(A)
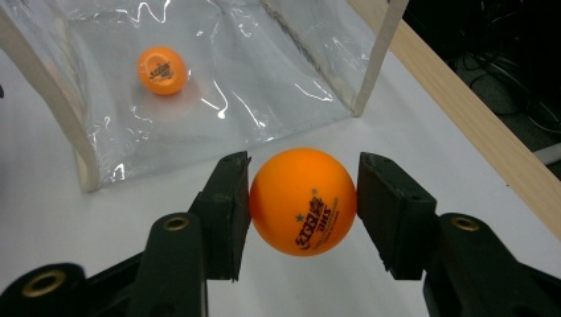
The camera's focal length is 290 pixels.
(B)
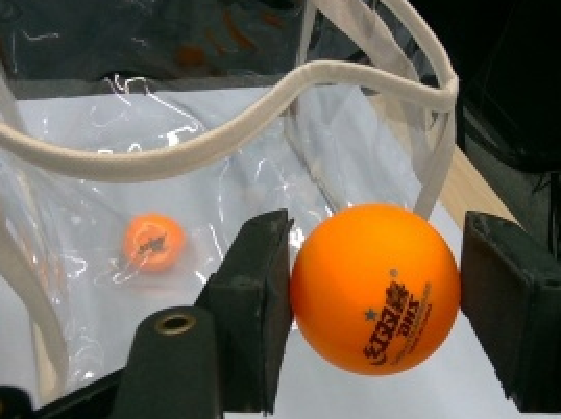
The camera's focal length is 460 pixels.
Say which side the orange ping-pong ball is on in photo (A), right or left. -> left
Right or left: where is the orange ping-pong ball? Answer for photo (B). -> left
